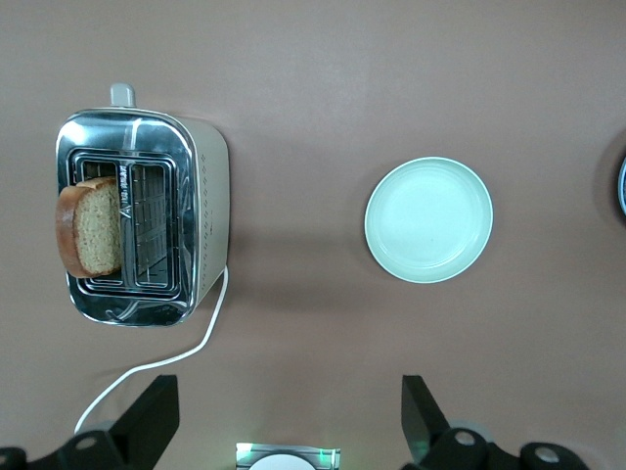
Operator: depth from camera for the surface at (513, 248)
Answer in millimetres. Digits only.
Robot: 619
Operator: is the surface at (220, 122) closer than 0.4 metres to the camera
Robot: no
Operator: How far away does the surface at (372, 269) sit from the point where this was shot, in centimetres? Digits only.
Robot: 62.6
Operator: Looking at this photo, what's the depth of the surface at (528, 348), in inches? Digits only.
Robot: 26.0
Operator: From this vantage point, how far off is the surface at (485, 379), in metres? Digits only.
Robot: 0.676
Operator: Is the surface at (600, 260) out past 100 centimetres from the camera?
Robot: no
